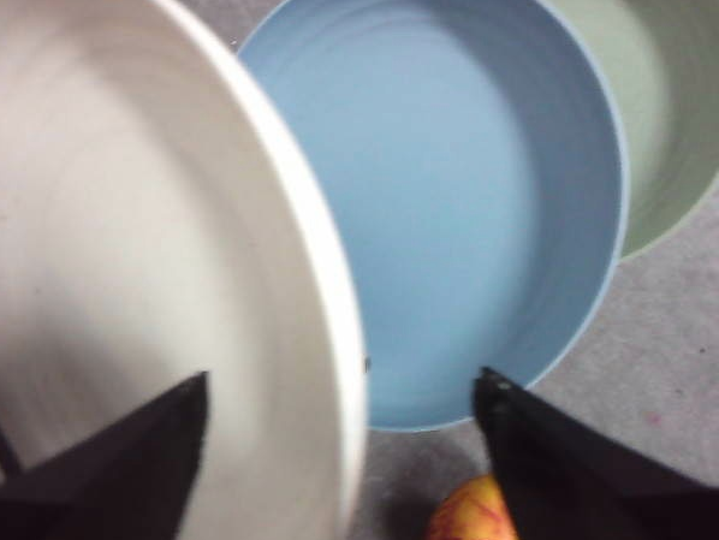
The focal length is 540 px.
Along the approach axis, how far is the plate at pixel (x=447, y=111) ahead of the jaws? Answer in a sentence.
The fingertips would draw level with the plate at pixel (x=447, y=111) after a forward move of 13.0 cm.

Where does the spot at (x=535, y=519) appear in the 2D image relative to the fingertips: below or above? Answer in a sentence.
The spot at (x=535, y=519) appears below the fingertips in the 2D image.

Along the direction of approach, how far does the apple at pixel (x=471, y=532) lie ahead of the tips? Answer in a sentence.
The gripper's remaining advance to be level with the apple at pixel (x=471, y=532) is 4.7 cm.

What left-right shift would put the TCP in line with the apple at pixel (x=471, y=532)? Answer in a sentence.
Compared with the fingertips, the apple at pixel (x=471, y=532) sits off to the side by 4.9 cm right.

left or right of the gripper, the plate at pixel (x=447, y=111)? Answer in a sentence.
To line up with the plate at pixel (x=447, y=111), the gripper must shift right.

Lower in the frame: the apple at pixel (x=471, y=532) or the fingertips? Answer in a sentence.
In the frame, the apple at pixel (x=471, y=532) appears lower than the fingertips.

